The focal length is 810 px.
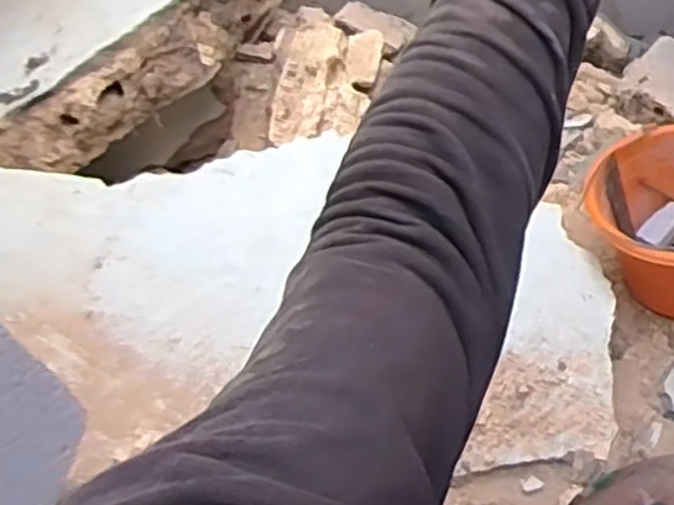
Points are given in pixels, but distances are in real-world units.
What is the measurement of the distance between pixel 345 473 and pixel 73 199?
0.73 metres

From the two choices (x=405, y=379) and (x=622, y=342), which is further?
(x=622, y=342)

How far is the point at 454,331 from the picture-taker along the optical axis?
384 mm

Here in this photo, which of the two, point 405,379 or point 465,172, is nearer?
point 405,379

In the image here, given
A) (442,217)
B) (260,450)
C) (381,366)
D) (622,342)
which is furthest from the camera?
(622,342)

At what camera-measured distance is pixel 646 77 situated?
121.6 cm

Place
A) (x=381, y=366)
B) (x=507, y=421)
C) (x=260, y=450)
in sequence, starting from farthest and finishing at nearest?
(x=507, y=421)
(x=381, y=366)
(x=260, y=450)

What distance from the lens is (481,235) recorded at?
40.9cm

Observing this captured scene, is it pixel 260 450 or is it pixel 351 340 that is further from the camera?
pixel 351 340

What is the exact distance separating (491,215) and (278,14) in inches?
44.79

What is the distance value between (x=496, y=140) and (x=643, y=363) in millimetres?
703

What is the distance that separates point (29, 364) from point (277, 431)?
0.17m

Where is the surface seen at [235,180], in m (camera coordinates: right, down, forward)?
(-0.112, -0.087, 1.017)

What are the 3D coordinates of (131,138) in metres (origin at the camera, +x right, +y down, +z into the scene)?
(-0.240, -0.143, 1.079)

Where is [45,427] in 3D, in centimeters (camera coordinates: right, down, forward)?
(-13.3, 8.3, 44.3)

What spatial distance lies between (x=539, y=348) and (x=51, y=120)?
61.5cm

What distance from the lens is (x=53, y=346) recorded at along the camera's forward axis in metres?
0.90

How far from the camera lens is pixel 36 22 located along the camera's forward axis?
1.21 metres

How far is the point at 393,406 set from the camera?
0.33 m

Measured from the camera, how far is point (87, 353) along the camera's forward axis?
2.999 ft

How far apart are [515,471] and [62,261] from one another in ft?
1.70

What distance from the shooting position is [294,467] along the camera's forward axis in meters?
0.29

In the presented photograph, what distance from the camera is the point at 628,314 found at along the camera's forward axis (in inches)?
42.08
